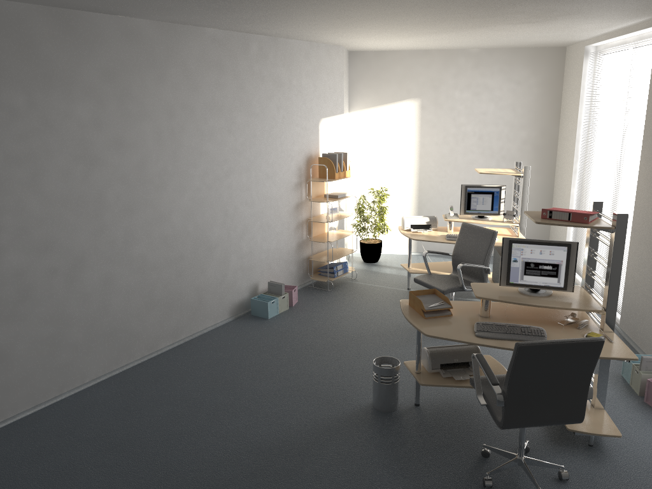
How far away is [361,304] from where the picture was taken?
6.60 m

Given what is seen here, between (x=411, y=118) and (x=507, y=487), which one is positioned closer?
(x=507, y=487)

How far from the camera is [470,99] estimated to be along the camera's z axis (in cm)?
807

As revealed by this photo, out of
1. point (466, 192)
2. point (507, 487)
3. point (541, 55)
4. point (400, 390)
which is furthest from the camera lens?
point (541, 55)

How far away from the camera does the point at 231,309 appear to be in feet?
20.2

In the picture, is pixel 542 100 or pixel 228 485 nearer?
pixel 228 485

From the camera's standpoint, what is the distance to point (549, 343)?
9.84 ft

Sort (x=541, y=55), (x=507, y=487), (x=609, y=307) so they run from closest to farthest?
(x=507, y=487) < (x=609, y=307) < (x=541, y=55)

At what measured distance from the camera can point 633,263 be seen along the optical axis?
548 centimetres

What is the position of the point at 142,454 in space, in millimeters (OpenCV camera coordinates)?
(-1237, 1421, 3814)

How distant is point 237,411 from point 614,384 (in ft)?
10.2

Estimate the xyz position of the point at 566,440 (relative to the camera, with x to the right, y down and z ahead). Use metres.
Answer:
(1.67, 1.36, 3.92)

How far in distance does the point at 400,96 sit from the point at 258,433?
563 centimetres

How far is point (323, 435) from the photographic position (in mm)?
4010

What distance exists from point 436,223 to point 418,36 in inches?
86.5

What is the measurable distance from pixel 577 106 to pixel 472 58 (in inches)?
63.4

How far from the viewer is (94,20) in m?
4.39

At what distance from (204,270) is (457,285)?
2.54 metres

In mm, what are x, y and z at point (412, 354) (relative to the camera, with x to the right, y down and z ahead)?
(807, 1027, 5279)

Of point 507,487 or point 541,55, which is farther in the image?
point 541,55

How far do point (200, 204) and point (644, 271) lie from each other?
168 inches

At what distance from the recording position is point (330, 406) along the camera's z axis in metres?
4.39

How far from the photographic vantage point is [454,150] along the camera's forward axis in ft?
27.1
